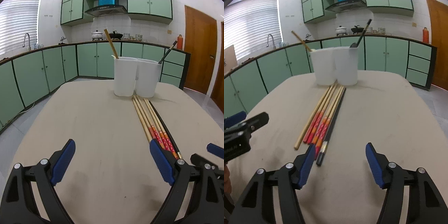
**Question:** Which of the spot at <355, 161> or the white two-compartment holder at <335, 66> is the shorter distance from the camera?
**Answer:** spot at <355, 161>

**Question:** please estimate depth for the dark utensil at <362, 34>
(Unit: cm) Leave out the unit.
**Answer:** 22.5

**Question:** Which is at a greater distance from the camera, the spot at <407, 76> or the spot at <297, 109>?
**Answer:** spot at <407, 76>

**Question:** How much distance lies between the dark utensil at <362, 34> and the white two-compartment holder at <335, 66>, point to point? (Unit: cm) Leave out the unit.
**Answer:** 13.1

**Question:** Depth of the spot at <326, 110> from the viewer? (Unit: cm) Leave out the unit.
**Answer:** 23.7

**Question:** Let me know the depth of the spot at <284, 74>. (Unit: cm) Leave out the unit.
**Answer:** 147.5

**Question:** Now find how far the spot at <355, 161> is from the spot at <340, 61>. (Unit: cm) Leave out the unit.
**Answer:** 27.0

